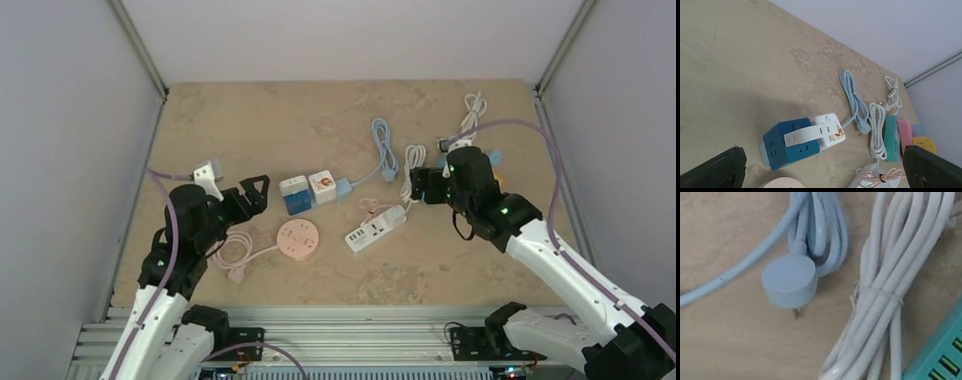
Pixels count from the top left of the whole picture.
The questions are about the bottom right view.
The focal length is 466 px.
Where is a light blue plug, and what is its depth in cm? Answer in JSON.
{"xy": [790, 282], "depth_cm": 29.7}
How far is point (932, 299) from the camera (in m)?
0.310
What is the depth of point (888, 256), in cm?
29.4
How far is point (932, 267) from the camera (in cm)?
32.0
